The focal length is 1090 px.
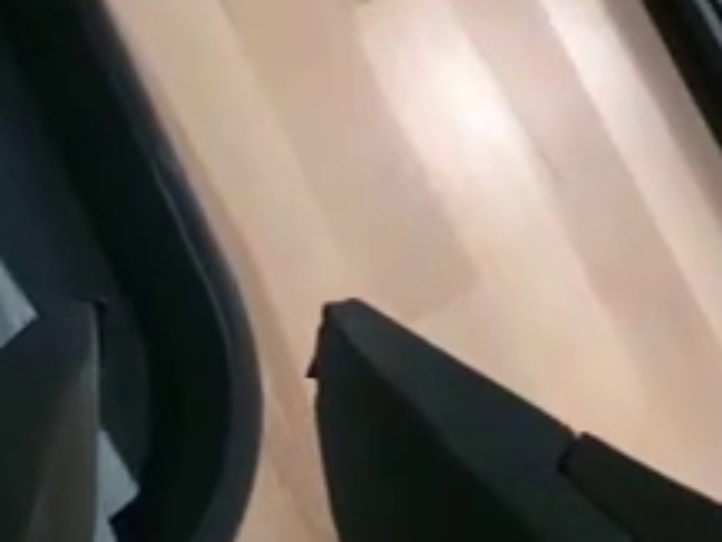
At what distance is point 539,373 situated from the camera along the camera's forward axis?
14.33 inches

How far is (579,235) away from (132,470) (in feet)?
0.618

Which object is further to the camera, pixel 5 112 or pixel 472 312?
pixel 472 312

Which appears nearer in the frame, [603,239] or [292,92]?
[292,92]

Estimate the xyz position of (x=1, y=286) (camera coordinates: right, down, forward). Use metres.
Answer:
(-0.085, 0.004, 0.249)

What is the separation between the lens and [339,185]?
0.334 metres

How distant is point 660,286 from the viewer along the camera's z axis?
0.407 m

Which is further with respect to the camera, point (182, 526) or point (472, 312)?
point (472, 312)

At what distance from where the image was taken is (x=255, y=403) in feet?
0.897

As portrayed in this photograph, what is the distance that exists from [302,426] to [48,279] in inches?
3.22

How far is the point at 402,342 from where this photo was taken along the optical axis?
3.84 inches

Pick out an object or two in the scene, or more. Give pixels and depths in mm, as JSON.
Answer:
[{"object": "tray", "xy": [185, 363], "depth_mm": 279}]

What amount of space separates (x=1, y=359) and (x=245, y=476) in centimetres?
18.5

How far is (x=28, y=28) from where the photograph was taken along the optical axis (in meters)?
0.276

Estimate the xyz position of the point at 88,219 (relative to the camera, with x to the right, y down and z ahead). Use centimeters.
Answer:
(-7.1, -1.3, 27.8)

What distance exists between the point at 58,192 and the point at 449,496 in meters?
0.218

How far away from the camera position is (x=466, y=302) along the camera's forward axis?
0.353m

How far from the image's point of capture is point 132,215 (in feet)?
0.917
